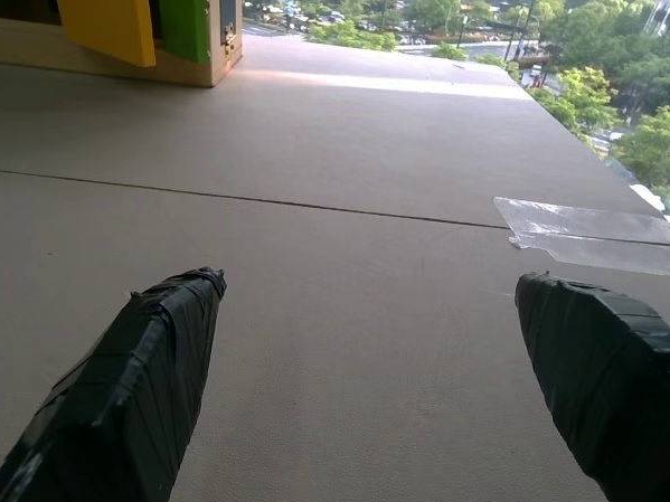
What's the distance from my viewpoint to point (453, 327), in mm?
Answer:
That's 184 millimeters.
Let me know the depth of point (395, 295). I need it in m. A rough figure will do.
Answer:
About 0.20 meters.
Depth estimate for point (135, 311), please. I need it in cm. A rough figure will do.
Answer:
It's 7 centimeters away.
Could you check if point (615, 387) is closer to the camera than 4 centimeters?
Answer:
No
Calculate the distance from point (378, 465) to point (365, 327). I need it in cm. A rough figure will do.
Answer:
6 centimeters
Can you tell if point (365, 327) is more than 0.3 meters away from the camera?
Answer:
No
